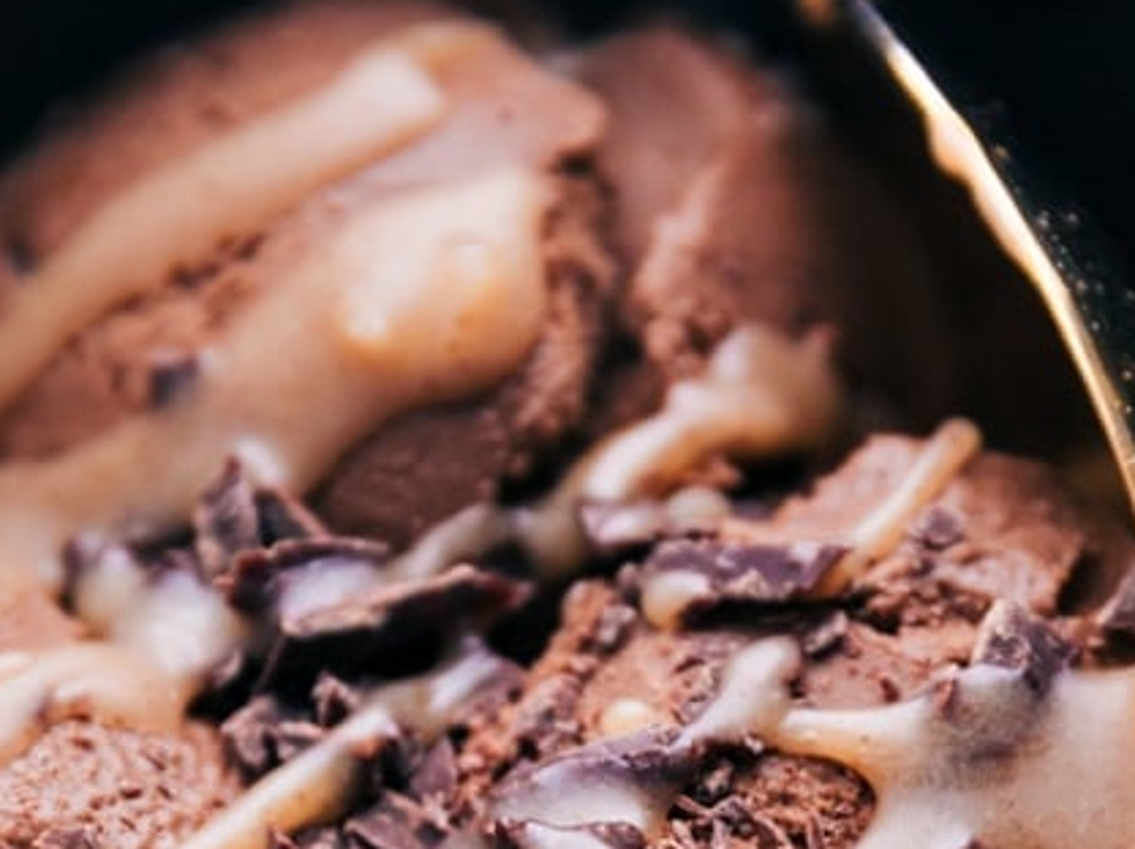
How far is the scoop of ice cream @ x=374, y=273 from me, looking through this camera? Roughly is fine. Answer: 25 cm
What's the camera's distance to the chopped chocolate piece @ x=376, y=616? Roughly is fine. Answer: 25 cm
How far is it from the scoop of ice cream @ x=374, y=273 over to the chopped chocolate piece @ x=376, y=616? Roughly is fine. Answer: 2 cm
